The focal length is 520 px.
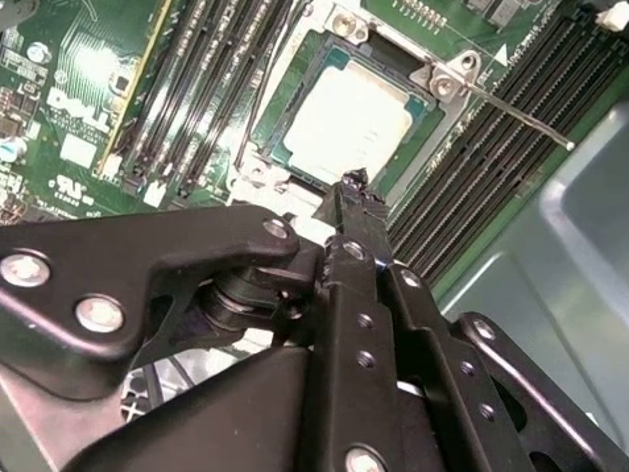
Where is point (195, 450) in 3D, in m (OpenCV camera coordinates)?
(-0.014, 0.026, 0.061)

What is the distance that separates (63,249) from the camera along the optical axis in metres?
0.076

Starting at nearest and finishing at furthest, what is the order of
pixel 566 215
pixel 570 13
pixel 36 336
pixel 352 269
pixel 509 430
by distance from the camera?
pixel 36 336 → pixel 509 430 → pixel 352 269 → pixel 570 13 → pixel 566 215

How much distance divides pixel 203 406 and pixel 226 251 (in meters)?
0.037

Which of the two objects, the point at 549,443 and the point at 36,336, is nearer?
the point at 36,336

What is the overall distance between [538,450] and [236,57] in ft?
0.559

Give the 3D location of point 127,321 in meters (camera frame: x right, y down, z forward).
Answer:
(-0.025, 0.012, 0.070)

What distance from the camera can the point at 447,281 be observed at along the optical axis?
259 millimetres

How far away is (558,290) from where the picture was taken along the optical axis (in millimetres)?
201

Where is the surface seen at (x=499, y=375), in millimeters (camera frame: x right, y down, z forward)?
(39, 29, 110)

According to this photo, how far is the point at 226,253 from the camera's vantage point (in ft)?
0.324

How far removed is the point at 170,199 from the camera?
0.224 metres

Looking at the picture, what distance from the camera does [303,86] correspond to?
0.689 ft

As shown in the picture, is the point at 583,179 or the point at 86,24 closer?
the point at 86,24

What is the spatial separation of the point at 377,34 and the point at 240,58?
54mm

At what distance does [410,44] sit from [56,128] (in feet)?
0.495

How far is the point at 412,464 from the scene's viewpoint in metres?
0.076

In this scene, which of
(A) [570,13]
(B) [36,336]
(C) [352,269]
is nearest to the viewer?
(B) [36,336]

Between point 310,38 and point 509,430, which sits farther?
point 310,38

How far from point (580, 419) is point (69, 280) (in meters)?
0.097

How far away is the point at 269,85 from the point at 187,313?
12.8 centimetres

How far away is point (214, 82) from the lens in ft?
0.688

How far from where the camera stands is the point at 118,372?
6.8cm
